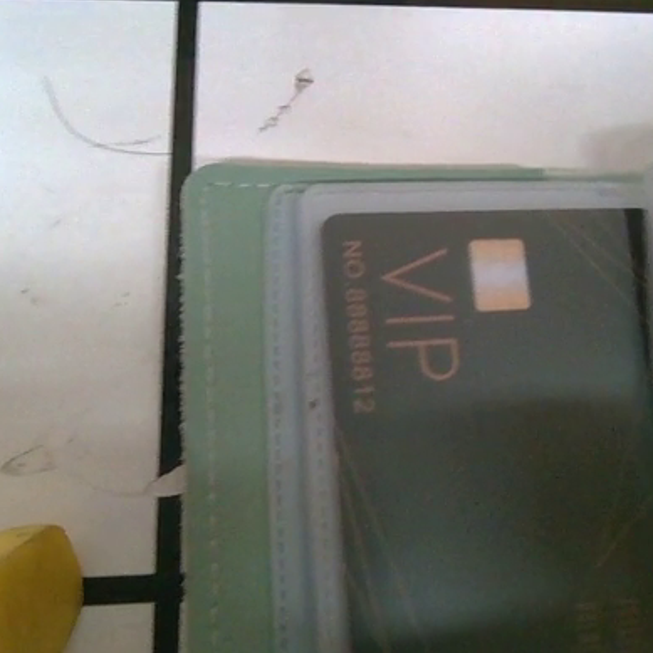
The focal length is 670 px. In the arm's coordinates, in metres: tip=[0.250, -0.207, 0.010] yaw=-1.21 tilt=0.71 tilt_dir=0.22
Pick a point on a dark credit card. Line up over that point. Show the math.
Dark credit card: at (502, 485)
Where the gripper would land: (399, 563)
Error right in the picture ≈ 0.014 m
Error up in the picture ≈ 0.011 m
Picture right, in the arm's axes = (cos(yaw), sin(yaw)) = (cos(-1.21), sin(-1.21)) = (0.353, -0.936)
Picture up, in the arm's axes = (-sin(yaw), cos(yaw)) = (0.936, 0.353)
Move = error right × picture right + error up × picture up = 0.014 × (0.353, -0.936) + 0.011 × (0.936, 0.353) = (0.015, -0.009) m
Target = tip + move = (0.250, -0.207) + (0.015, -0.009) = (0.265, -0.216) m
Distance to move = √(0.015² + (-0.009)²) = 0.017 m
Already lined up (within 0.02 m)? 0.017 < 0.02, so yes
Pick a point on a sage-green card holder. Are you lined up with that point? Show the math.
Sage-green card holder: at (229, 469)
Where the gripper would land: (399, 563)
Error right in the picture ≈ -0.025 m
Error up in the picture ≈ 0.013 m
Picture right, in the arm's axes = (cos(yaw), sin(yaw)) = (cos(-1.21), sin(-1.21)) = (0.353, -0.936)
Picture up, in the arm's axes = (-sin(yaw), cos(yaw)) = (0.936, 0.353)
Move = error right × picture right + error up × picture up = -0.025 × (0.353, -0.936) + 0.013 × (0.936, 0.353) = (0.003, 0.028) m
Target = tip + move = (0.250, -0.207) + (0.003, 0.028) = (0.253, -0.179) m
Distance to move = √(0.003² + 0.028²) = 0.028 m
Lined up (within 0.02 m)? 0.028 ≥ 0.02, so no
